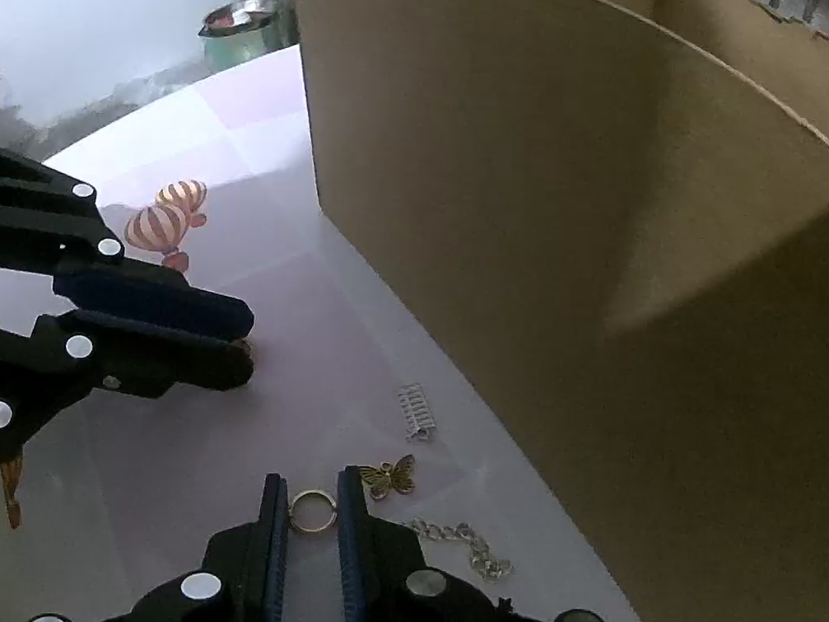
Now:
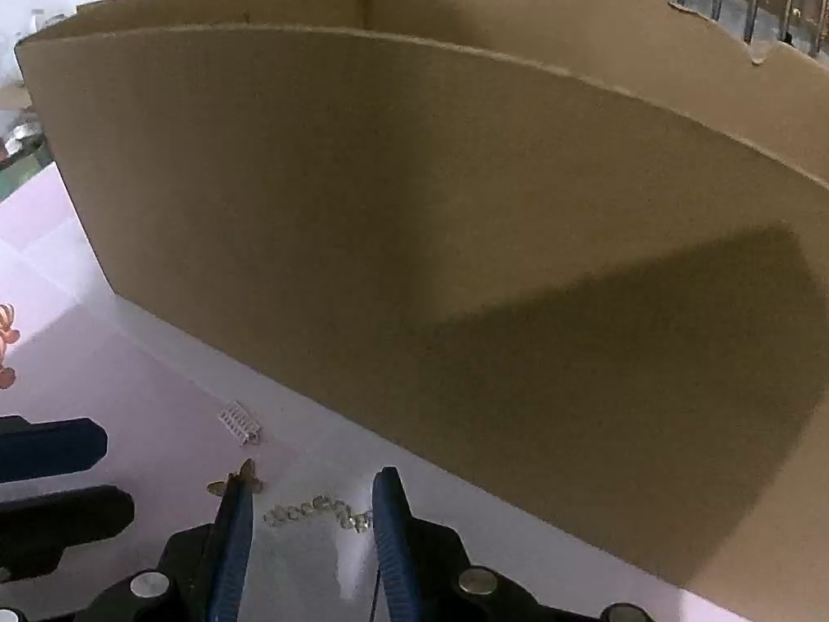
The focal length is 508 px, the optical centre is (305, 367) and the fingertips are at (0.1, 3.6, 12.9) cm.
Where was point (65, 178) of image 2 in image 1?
[305, 66]
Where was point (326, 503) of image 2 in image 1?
[468, 535]
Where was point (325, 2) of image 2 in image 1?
out of view
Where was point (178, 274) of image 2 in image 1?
[393, 213]
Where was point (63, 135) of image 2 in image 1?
[317, 22]
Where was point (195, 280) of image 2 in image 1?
[410, 225]
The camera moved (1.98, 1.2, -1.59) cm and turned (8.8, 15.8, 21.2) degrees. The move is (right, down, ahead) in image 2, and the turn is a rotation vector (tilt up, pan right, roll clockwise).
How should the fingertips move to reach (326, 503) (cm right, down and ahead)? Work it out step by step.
In image 1: (468, 535)
Lens distortion: too large to triangulate
Depth ≈ 14.3 cm
Right of the camera = (x - centre x) · depth / focal length = (326 - 305) · 14.3 / 508 = 0.6 cm
Down from the camera = (y - centre y) · depth / focal length = (503 - 367) · 14.3 / 508 = 3.8 cm
From the fingertips = (right, down, depth) - fingertips = (0.6, 3.8, 14.3) - (0.1, 3.6, 12.9) = (0.5, 0.2, 1.4) cm
Between the fingers? maybe
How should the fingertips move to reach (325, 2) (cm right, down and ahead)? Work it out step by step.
In image 1: out of view, so can't triangulate
Depth ≈ 22.3 cm
Right of the camera ≈ 1.1 cm
Down from the camera ≈ -19.8 cm
From the fingertips = (right, down, depth) - fingertips = (1.1, -19.8, 22.3) - (0.1, 3.6, 12.9) = (1.0, -23.4, 9.4) cm
Between the fingers? no
